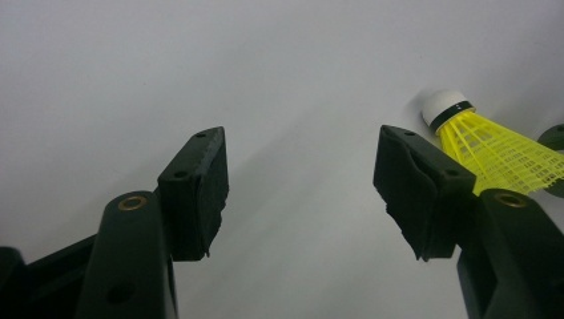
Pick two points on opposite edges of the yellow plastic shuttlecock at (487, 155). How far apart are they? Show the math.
Actual size ≈ 7.4 cm
Edge pixels: (423, 116), (541, 188)
Apparent size = √((541 − 423)² + (188 − 116)²) = 138 px
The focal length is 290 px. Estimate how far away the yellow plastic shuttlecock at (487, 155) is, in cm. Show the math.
Depth = focal length × actual size ÷ apparent size = 290 × 7.4 ÷ 138 = 15.6 cm
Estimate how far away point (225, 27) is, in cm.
19.2
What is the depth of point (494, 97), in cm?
21.6
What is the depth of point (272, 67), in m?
0.191
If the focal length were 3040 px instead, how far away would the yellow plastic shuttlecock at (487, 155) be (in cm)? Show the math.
Depth = focal length × actual size ÷ apparent size = 3040 × 7.4 ÷ 138 = 163.0 cm
